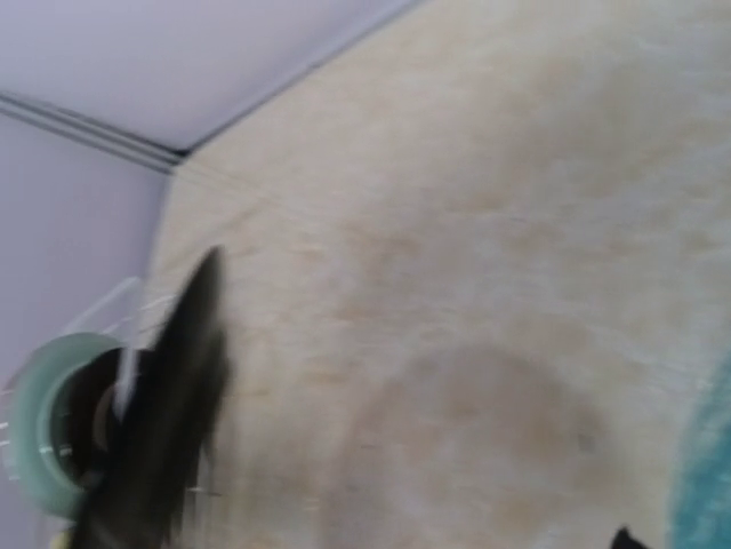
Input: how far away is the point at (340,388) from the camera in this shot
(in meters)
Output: About 0.433 meters.
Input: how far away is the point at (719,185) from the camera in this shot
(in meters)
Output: About 0.249 meters.
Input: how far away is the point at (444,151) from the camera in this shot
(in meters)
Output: About 0.412 meters.
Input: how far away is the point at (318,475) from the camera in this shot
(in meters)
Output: About 0.427 meters.
